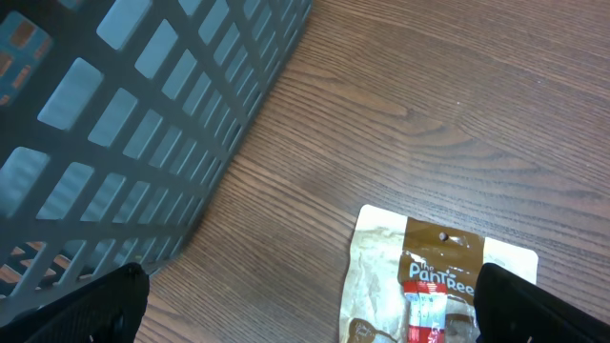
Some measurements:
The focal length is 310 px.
1. What distance lies between the snack bag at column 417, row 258 and the tips of the gripper (centimeters)? No need to be exact. Digits only.
20
